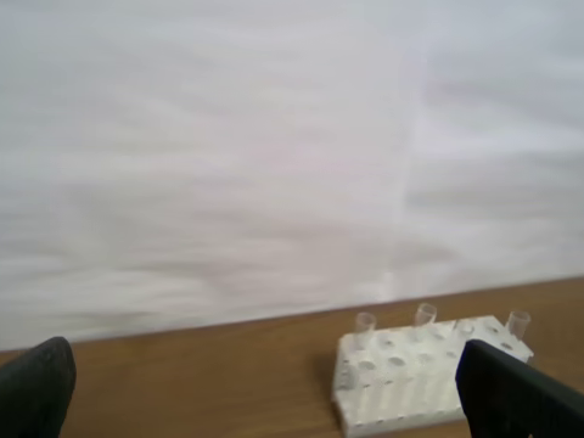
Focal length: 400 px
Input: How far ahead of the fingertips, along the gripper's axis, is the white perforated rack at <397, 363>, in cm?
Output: 20.2 centimetres or so.
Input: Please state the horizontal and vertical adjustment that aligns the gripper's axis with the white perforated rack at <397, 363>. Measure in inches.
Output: Go 4.7 inches to the right and 8.2 inches down.
